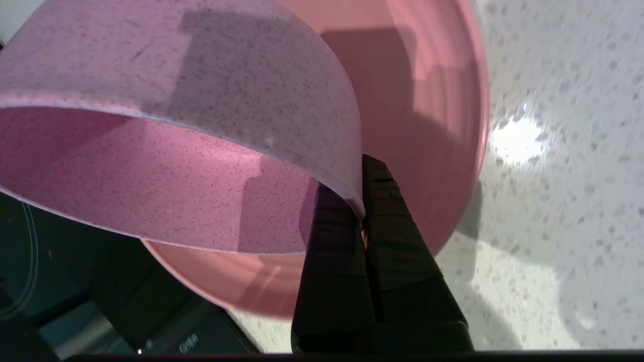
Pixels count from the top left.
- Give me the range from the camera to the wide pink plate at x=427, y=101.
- around 15.1 centimetres
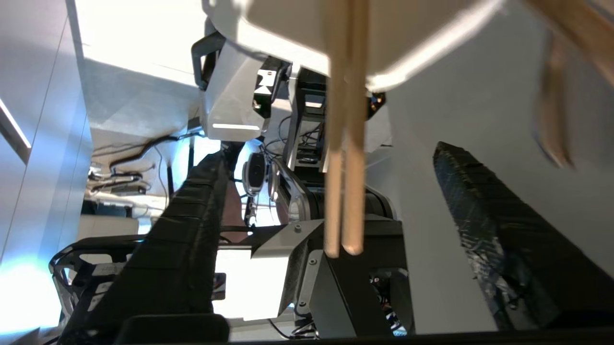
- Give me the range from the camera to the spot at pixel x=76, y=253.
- around 36.6 centimetres
